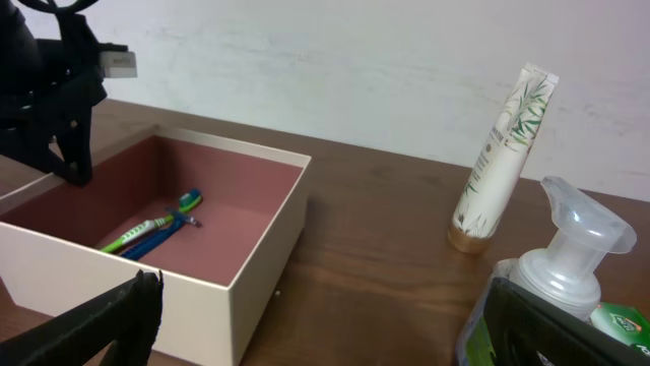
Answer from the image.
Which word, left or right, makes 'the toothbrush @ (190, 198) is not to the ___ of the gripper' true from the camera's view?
right
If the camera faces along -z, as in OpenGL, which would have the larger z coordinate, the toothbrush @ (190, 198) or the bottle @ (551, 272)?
the bottle
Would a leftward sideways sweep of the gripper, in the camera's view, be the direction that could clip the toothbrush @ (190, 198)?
yes
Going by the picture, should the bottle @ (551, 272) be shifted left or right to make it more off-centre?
right
